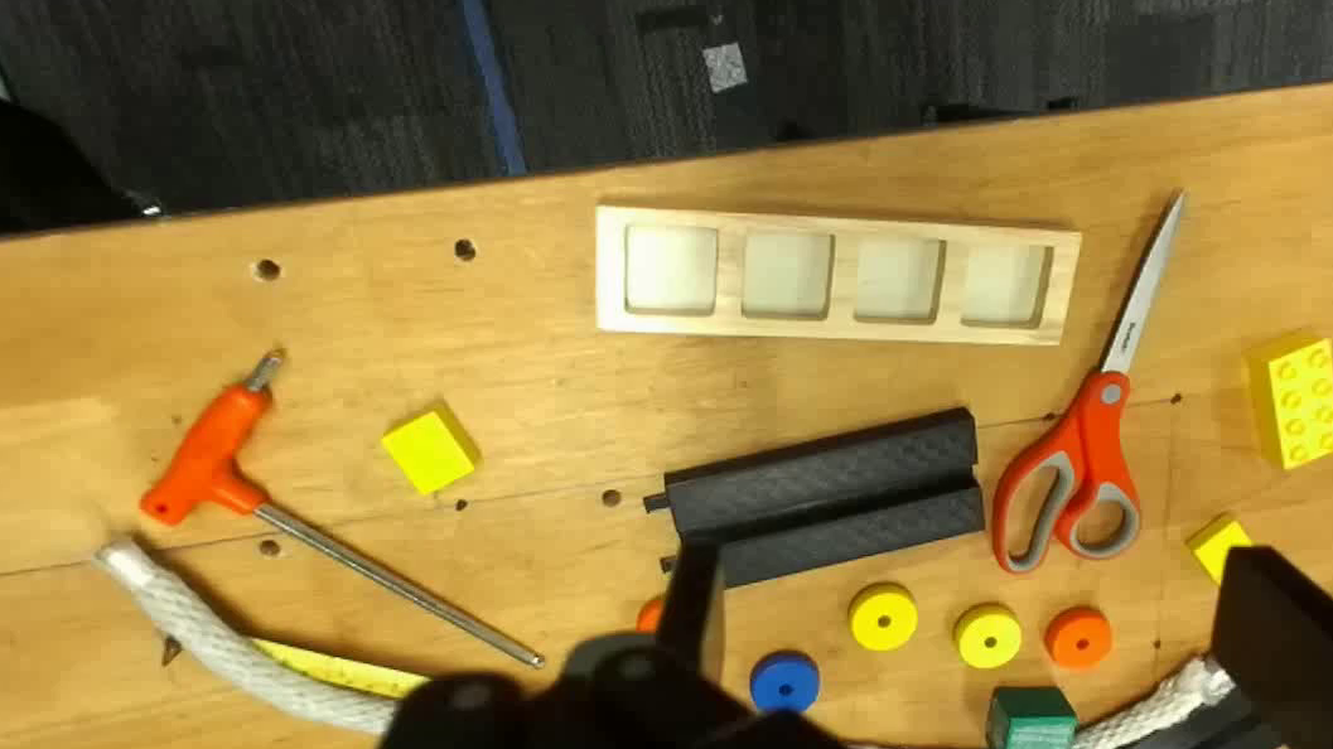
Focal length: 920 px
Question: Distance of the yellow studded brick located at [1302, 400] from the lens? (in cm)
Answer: 46.3cm

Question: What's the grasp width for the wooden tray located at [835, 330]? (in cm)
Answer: 5.3cm

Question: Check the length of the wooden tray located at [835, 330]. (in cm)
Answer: 21.5cm

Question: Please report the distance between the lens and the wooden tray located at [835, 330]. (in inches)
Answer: 16.4in

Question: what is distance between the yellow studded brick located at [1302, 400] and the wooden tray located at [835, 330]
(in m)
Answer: 0.242m

